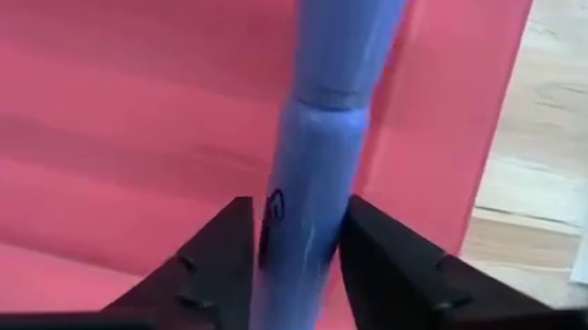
fingertips to the pink bin at 7,92 along approach axis:
7 cm
move to the purple-blue marker at 330,78 in tool frame:
Right: 0 cm, up: 4 cm, back: 2 cm
offset from gripper axis to the pink bin at 7,92:
Left: 11 cm, up: 1 cm
